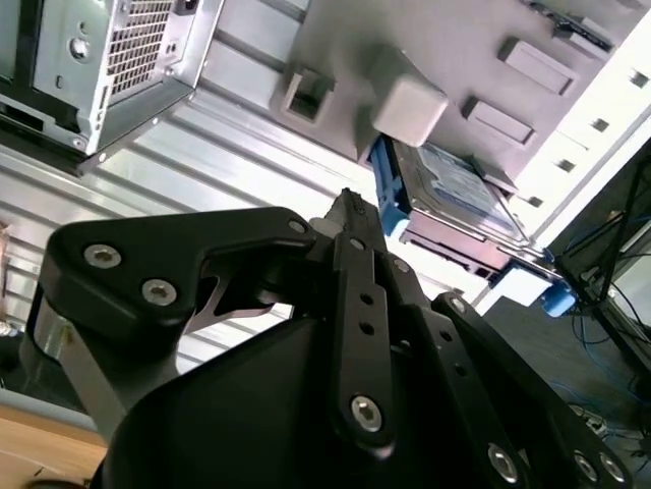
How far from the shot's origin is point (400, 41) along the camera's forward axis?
0.297m

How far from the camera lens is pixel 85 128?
17.7 cm

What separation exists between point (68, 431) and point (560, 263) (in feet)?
4.440

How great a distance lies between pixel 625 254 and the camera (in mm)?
1164

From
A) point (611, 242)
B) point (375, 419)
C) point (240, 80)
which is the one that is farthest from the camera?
point (611, 242)

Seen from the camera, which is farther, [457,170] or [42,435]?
[42,435]

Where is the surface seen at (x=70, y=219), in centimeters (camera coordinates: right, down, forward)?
(-25.2, -2.2, 39.6)

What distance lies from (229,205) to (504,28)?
26.7cm

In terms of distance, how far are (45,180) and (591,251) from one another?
1.424 m

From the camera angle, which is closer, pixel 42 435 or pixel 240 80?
pixel 240 80

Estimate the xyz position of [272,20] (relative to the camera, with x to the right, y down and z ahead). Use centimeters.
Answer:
(-3.9, -16.5, 29.8)

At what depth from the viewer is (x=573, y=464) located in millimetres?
75

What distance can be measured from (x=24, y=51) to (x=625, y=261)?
1442 mm

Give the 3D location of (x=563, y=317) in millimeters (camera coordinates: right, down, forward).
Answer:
(858, 271, 1434)

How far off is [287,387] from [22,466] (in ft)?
3.613

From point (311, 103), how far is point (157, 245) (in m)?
0.244

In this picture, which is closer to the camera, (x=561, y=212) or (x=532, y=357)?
(x=561, y=212)

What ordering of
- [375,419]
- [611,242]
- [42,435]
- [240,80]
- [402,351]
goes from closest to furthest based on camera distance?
[375,419] → [402,351] → [240,80] → [42,435] → [611,242]

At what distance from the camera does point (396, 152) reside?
26.8 centimetres

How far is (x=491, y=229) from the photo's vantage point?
0.742 feet

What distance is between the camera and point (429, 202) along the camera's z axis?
0.713 feet

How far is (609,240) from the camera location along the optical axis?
1236 mm

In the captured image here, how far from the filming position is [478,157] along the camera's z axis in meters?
0.336
